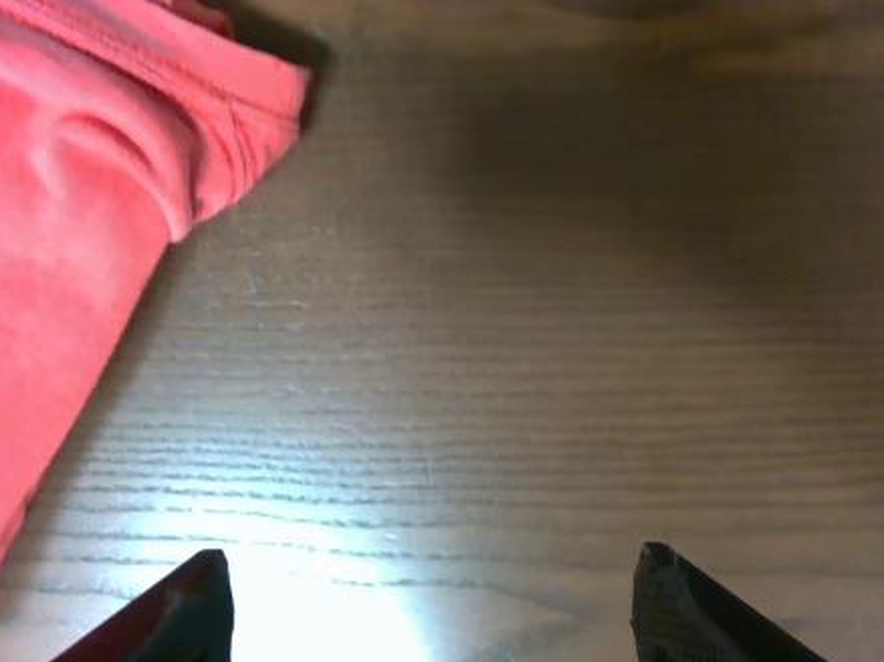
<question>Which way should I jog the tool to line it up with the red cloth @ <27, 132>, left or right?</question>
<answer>Left for the red cloth @ <27, 132>.</answer>
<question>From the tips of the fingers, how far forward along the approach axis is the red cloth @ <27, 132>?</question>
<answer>I'd say 112 mm.</answer>
